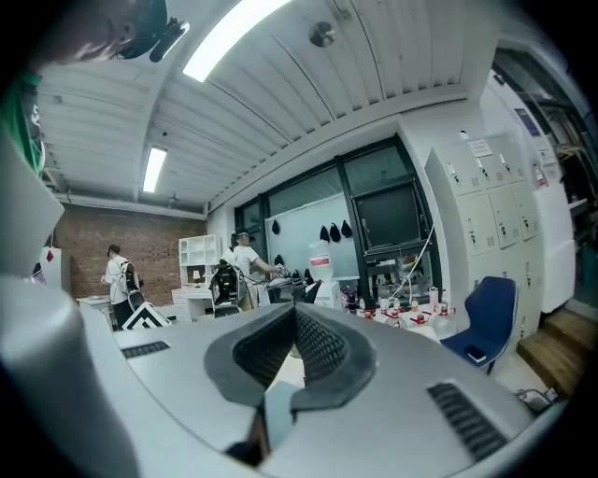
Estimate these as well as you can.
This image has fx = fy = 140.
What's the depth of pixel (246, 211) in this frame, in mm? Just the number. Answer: 3443
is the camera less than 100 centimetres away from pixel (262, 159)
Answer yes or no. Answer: No
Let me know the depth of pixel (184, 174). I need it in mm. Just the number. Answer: 2194
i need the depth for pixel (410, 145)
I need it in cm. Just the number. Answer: 123.2
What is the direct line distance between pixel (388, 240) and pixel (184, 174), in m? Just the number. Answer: 3.684
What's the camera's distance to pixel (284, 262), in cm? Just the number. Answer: 256.6
